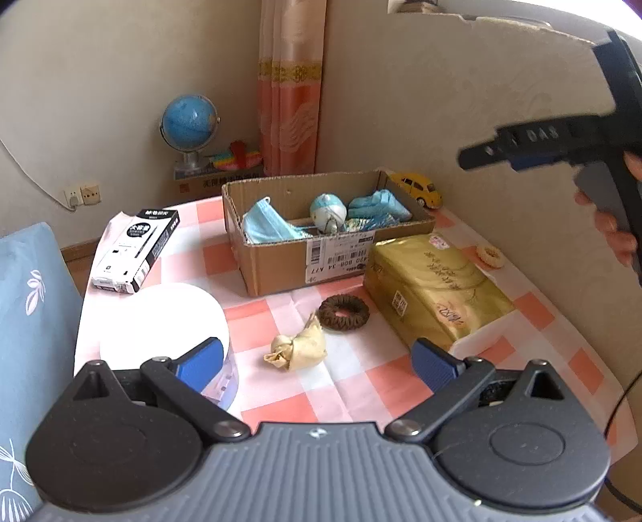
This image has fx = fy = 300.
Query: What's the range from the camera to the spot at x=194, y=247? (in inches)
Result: Approximately 14.4 in
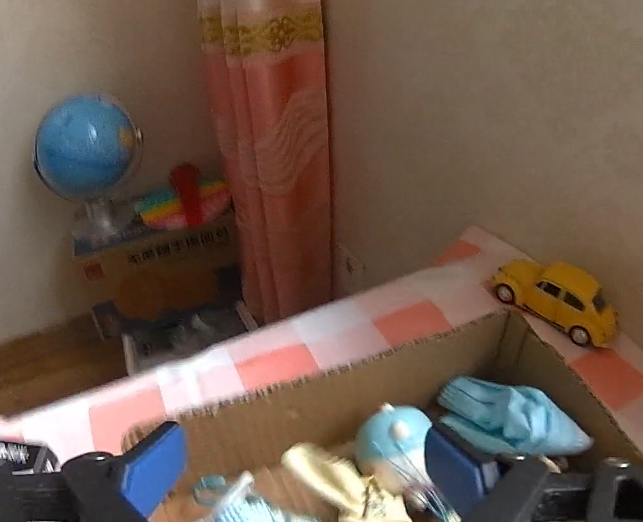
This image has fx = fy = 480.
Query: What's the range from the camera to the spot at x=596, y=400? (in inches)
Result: Approximately 8.4 in
